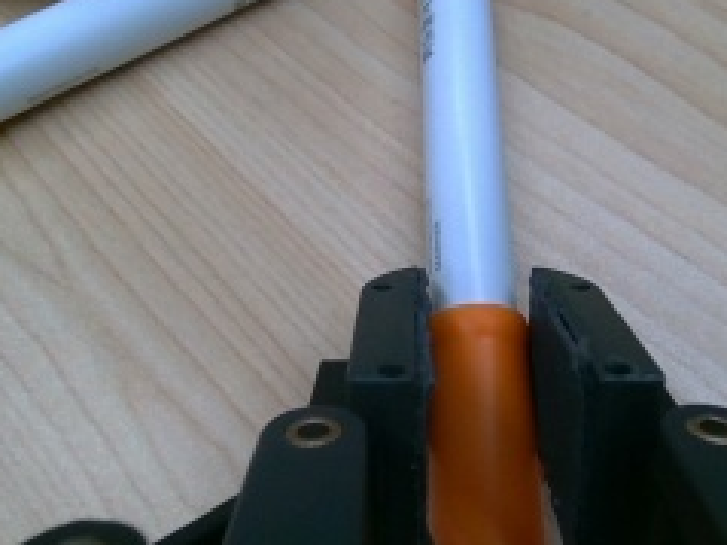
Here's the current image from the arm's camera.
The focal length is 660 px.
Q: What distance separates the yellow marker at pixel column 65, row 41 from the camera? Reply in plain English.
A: The scene depth at the yellow marker at pixel column 65, row 41 is 13.2 cm.
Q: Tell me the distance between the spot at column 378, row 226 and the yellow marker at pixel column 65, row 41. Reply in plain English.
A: A straight line from the spot at column 378, row 226 to the yellow marker at pixel column 65, row 41 would be 7.0 cm long.
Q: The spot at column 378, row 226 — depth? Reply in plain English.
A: In this image, the depth of the spot at column 378, row 226 is roughly 12.7 cm.
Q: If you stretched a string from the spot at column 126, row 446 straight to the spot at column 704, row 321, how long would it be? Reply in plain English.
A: Taking depth into account, the spot at column 126, row 446 and the spot at column 704, row 321 are 10.3 cm apart.
